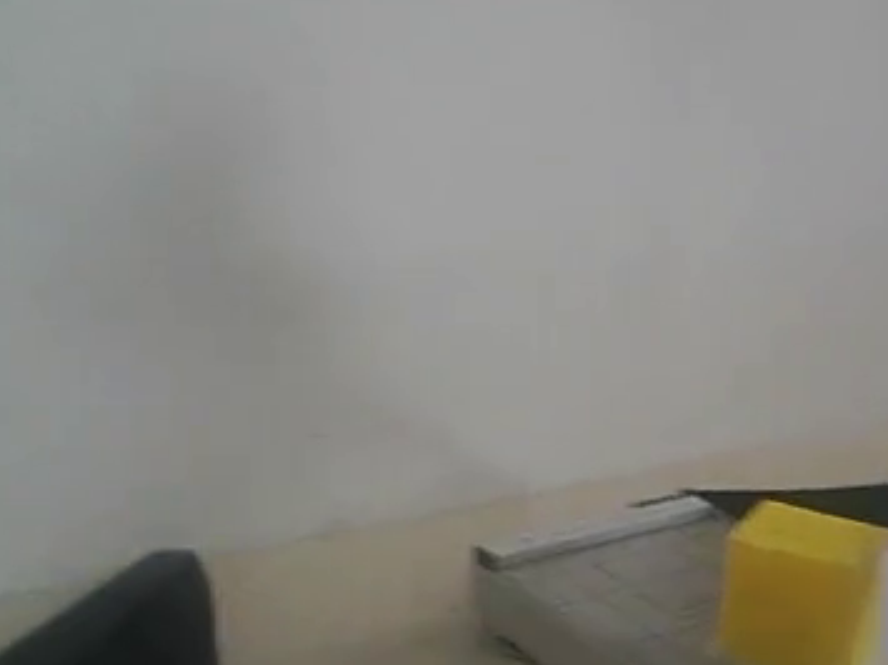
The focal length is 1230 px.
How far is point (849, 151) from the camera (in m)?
0.950
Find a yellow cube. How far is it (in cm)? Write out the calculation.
Position in the image: (801, 586)
Edges: (727, 579), (877, 616)
Size in pixels = √((877 − 727)² + (616 − 579)²) = 154 px
True size ≈ 7.3 cm
Depth = focal length × true size ÷ size in pixels = 1230 × 7.3 ÷ 154 = 58.3 cm
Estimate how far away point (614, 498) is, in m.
0.868
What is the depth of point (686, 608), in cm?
62.1
